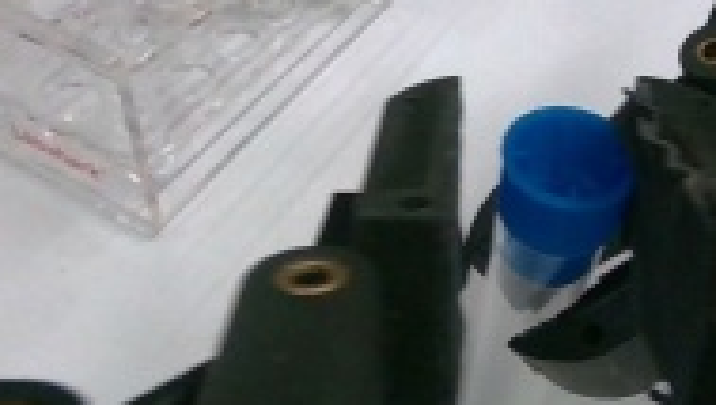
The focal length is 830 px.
Q: I'm trying to tell which is farther from the camera, pixel (645, 228) or pixel (66, 191).
A: The farther one is pixel (66, 191).
Q: At what distance from the camera does pixel (17, 160) appear, in millimeters?
A: 299 mm from the camera.
Q: Please identify which of pixel (191, 346) and pixel (270, 187) is nearest the camera.
A: Going with pixel (191, 346).
Q: Work out how far pixel (191, 346) is from pixel (505, 119). Measure in millimeters.
A: My estimate is 144 mm.
Q: depth of pixel (505, 119)
Measure in millimeters.
A: It's roughly 318 mm from the lens.
Q: Give the depth of pixel (445, 66) relative to the camera. Measure in millimeters.
A: It's roughly 337 mm from the lens.
